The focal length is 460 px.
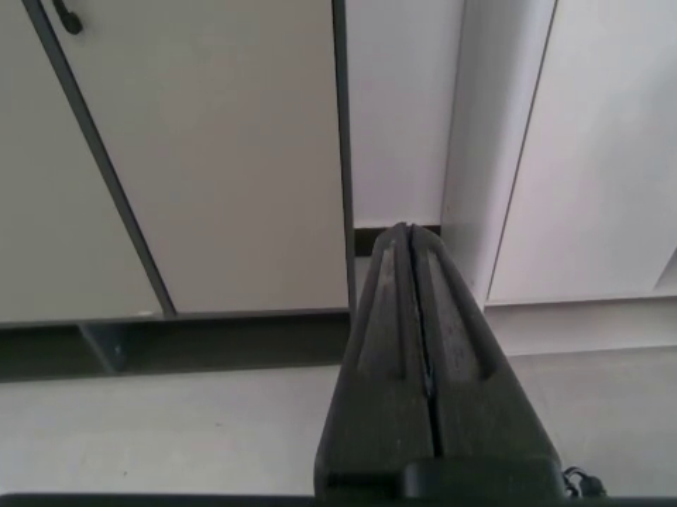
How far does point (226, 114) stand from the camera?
1.346ft

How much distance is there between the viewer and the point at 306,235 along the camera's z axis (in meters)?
0.493

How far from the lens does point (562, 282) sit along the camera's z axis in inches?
21.29

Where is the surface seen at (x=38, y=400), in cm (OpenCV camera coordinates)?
(-39.1, 19.4, 62.5)

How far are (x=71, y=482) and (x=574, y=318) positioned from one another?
69.4 cm

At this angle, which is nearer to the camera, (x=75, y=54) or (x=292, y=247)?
(x=75, y=54)

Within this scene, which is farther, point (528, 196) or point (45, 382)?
point (45, 382)

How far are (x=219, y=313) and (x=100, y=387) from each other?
0.711 ft

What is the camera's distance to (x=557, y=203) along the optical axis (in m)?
0.466

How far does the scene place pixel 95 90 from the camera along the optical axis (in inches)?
15.68

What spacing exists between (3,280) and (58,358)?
0.569ft

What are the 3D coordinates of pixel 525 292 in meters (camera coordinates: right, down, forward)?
(0.232, 0.048, 0.553)

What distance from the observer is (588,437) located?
21.70 inches

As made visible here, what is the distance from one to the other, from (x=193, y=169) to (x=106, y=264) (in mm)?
161

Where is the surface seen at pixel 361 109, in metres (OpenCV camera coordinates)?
(0.035, -0.205, 0.652)

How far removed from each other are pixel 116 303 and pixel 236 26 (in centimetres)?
34.7

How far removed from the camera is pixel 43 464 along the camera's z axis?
0.565 meters

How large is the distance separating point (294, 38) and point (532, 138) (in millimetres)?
232

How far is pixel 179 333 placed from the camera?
661 millimetres

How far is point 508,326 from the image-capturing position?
0.650 meters

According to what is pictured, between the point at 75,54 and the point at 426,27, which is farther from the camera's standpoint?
the point at 426,27
